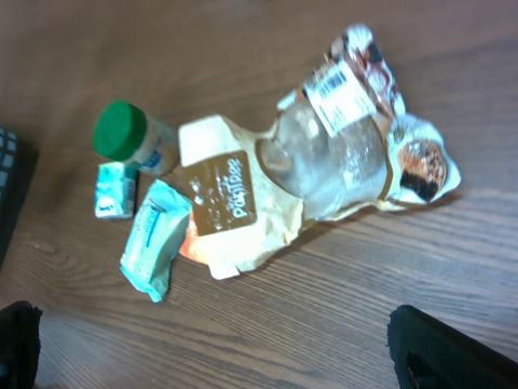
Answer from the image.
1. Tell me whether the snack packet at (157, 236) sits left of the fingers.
Yes
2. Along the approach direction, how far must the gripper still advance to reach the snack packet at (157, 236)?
Roughly 9.8 in ahead of the tips.
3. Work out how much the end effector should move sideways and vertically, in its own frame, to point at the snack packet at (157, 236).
It's 2.8 in left and 5.0 in down.
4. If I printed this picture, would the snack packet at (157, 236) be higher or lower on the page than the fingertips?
In the picture, the snack packet at (157, 236) appears higher than the fingertips.
